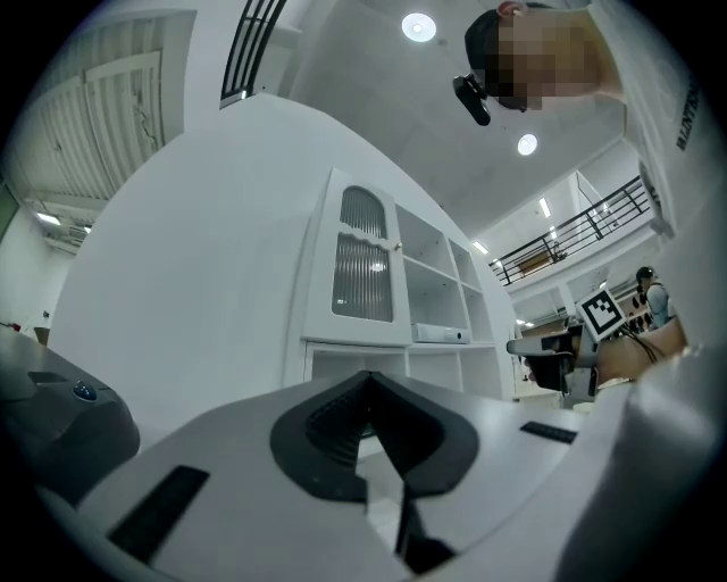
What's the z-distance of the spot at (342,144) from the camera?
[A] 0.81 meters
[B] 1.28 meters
B
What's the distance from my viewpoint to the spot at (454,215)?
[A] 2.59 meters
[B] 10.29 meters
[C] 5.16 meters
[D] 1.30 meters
C
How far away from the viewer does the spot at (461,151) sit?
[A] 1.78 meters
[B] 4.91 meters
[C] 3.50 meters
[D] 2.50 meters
C
